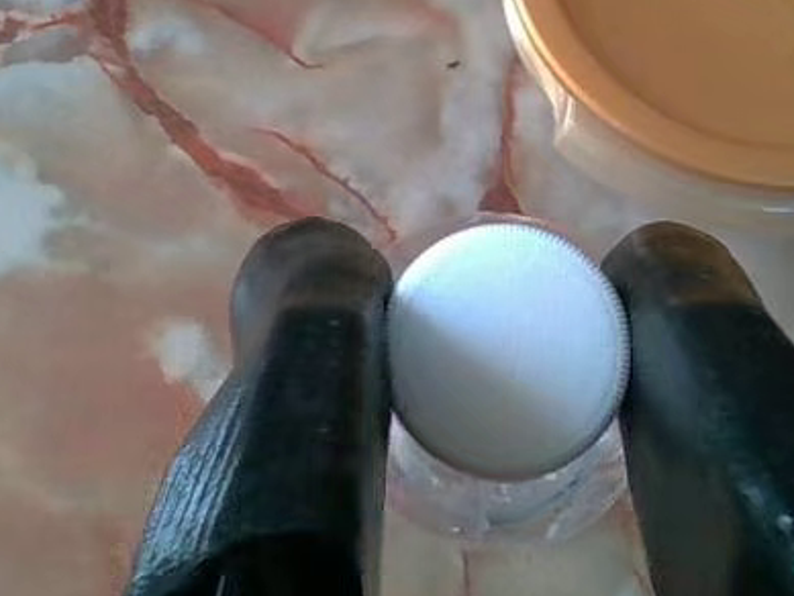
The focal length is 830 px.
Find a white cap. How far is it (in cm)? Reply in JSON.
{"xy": [507, 329], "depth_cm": 8.5}
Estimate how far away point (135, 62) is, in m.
0.223
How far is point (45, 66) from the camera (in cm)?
22.3
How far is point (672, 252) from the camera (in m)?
0.091
